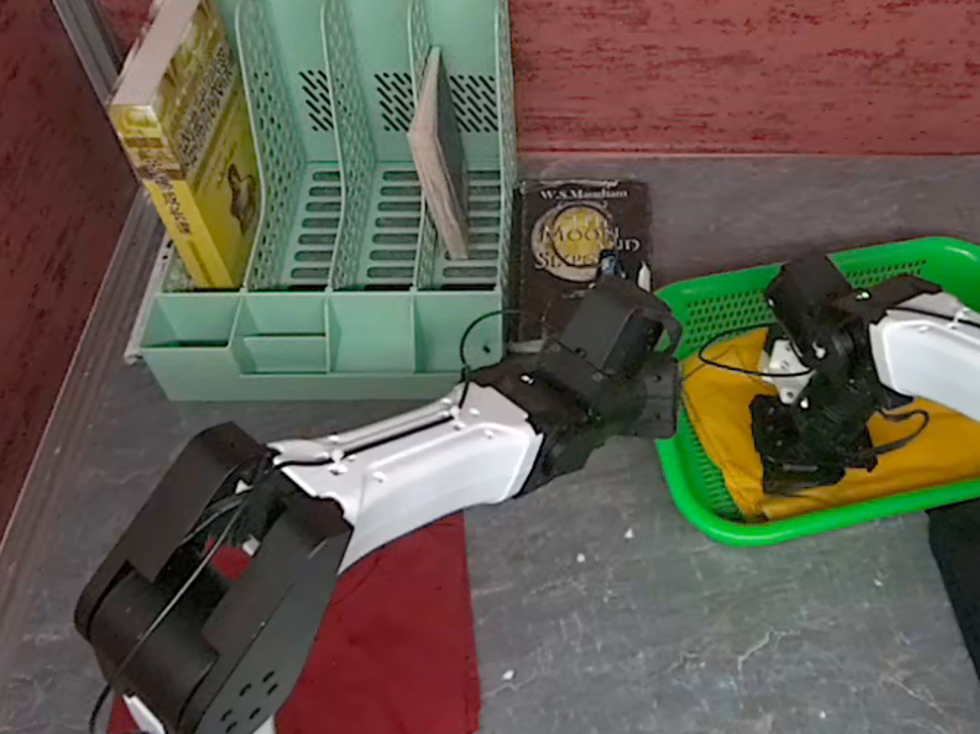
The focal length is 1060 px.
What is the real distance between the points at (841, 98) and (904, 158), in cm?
11.1
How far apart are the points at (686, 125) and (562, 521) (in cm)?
50.5
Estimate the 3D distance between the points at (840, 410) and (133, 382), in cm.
67.5
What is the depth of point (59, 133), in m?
1.08
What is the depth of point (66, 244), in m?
1.10
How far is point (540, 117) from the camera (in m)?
1.24
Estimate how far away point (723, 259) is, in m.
1.15
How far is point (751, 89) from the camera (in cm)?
119.3
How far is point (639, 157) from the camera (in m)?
1.25
